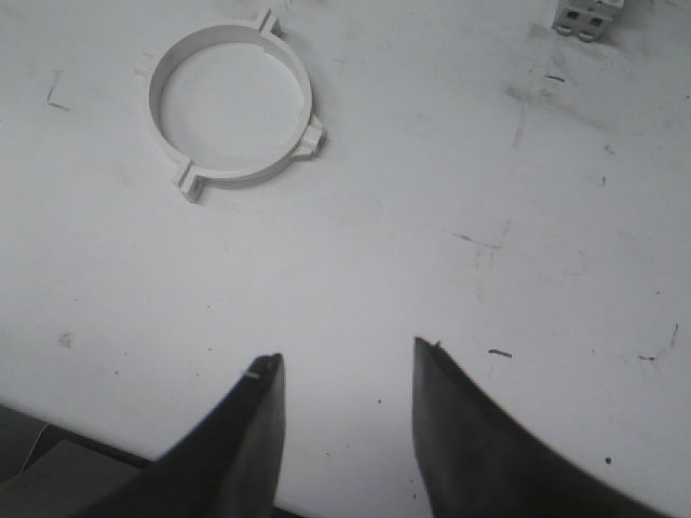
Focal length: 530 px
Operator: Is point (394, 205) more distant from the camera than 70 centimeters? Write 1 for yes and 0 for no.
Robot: 0
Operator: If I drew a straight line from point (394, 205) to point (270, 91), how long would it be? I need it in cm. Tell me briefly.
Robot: The vector from point (394, 205) to point (270, 91) has a length of 12.8 centimeters.
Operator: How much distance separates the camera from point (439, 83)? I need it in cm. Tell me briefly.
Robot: The distance from the camera to point (439, 83) is 40.5 centimeters.
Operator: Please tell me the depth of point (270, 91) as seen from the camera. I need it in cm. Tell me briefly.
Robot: Looking through the camera, point (270, 91) is about 40.2 centimeters away.
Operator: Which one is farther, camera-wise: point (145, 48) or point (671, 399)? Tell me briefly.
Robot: Looking at point (145, 48) and point (671, 399), the one further back is point (145, 48).
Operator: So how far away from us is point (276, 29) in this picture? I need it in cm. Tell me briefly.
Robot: The estimated depth of point (276, 29) from the camera is 40.4 centimeters.
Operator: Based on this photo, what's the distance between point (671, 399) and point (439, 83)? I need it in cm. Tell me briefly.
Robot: The straight-line distance between point (671, 399) and point (439, 83) is 27.0 centimeters.
